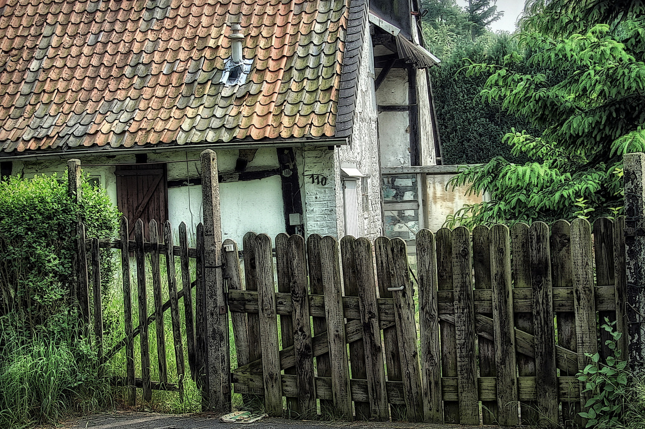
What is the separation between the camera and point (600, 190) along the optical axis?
297 inches

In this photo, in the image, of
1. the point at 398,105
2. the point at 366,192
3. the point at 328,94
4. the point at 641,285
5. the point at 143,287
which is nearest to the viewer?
the point at 641,285

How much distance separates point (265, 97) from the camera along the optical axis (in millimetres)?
8845

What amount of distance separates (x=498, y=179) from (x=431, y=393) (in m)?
3.62

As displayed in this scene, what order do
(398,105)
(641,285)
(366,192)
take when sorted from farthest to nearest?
(398,105) → (366,192) → (641,285)

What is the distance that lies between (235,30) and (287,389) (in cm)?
554

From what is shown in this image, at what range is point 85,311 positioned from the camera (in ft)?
18.6

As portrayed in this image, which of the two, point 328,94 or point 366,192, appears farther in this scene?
point 366,192

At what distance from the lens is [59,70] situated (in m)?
9.84

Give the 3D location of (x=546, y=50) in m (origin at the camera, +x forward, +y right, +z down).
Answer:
(7.43, 2.37, -1.74)

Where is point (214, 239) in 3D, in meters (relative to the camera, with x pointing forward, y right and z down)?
(5.32, -0.81, 0.19)

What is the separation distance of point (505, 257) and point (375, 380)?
124cm

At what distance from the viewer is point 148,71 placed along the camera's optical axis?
959 cm

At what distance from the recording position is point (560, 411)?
180 inches

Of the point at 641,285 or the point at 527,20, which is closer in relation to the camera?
the point at 641,285

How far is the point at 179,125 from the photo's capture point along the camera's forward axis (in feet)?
28.7

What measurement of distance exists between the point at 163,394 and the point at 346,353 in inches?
63.4

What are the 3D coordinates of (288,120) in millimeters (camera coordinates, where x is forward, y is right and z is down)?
(8473, -402, -1130)

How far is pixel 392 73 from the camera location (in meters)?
14.1

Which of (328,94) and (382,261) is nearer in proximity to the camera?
(382,261)

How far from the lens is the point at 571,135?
25.7 ft

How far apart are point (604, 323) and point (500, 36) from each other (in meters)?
19.1

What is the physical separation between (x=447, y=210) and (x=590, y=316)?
9.30m
